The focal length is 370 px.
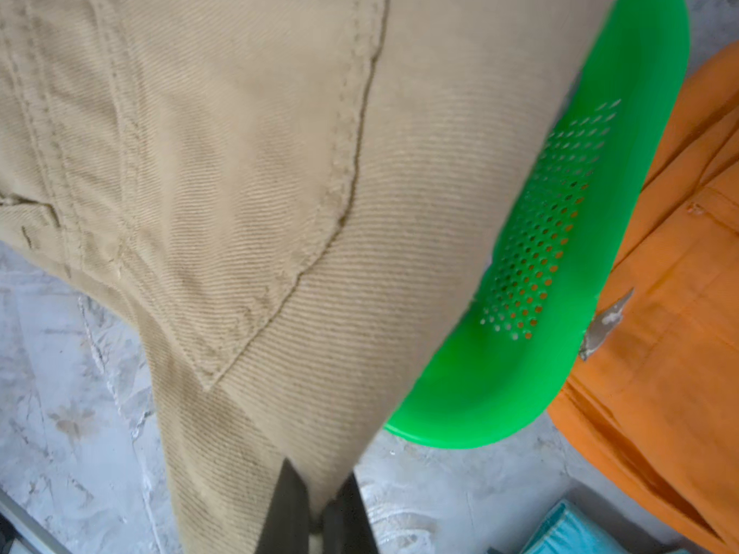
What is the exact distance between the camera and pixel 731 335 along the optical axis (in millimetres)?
242

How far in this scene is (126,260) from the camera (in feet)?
0.411

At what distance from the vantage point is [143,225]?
0.388 ft

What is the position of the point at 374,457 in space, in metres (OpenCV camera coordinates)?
(0.002, 0.135, 0.302)

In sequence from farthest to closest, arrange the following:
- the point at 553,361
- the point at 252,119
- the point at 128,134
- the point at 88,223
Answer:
1. the point at 553,361
2. the point at 88,223
3. the point at 128,134
4. the point at 252,119

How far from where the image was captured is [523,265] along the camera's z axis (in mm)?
248

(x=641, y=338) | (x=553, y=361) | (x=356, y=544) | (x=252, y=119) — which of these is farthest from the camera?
(x=641, y=338)

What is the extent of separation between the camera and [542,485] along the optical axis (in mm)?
288

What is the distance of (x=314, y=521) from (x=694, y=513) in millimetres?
270

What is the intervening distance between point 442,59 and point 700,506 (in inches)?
10.73

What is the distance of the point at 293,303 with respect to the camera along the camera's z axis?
3.19 inches

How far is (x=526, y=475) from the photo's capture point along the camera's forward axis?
0.290m

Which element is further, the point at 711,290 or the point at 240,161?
the point at 711,290

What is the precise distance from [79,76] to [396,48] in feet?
0.341

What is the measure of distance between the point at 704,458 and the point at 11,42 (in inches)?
13.90

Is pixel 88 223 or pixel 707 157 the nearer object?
pixel 88 223

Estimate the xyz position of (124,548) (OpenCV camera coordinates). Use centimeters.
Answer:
(-23.5, 24.3, 32.7)

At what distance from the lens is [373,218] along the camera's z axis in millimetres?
74

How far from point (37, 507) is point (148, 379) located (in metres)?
0.185

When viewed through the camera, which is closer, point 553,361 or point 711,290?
point 553,361

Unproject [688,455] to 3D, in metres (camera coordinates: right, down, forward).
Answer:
(0.169, 0.089, 0.226)

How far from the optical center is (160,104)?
0.328 feet

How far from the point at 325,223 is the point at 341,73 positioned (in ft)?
0.095
